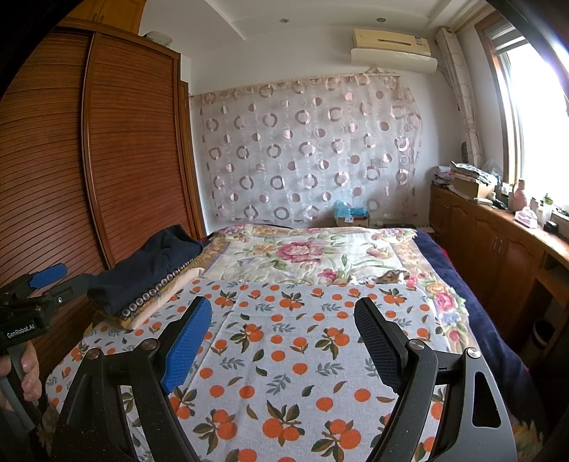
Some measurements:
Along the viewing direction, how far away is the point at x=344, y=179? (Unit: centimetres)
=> The point at x=344, y=179 sits about 188.0 centimetres away.
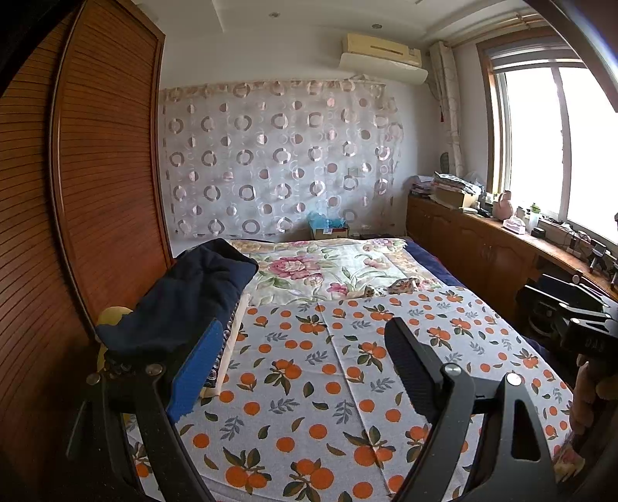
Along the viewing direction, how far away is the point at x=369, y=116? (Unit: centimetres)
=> The point at x=369, y=116 sits about 171.1 centimetres away.
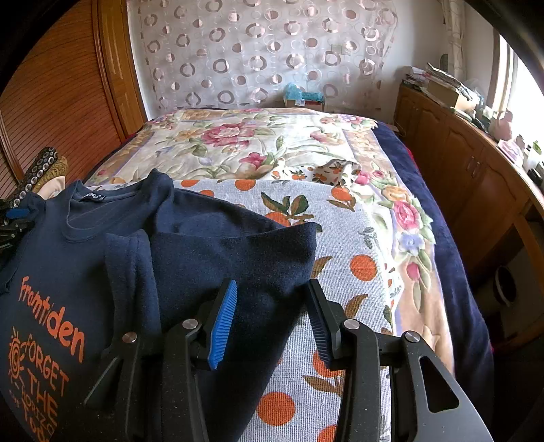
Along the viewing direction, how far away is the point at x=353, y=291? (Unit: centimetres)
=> The point at x=353, y=291 sits about 10.8 centimetres away.
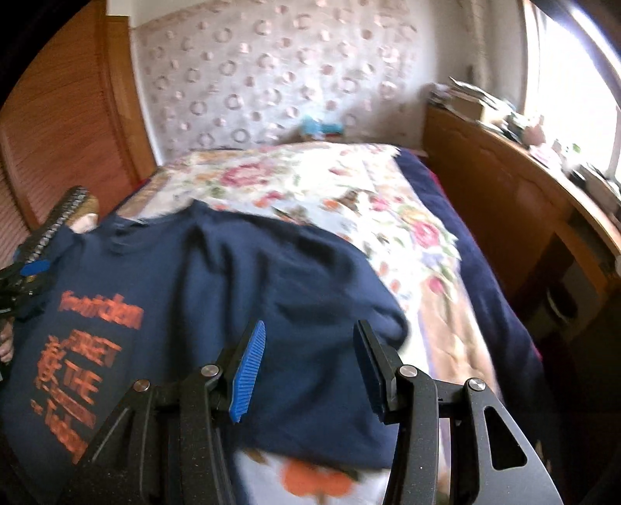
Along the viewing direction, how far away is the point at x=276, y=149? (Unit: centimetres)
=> The point at x=276, y=149 sits about 114.0 centimetres away.
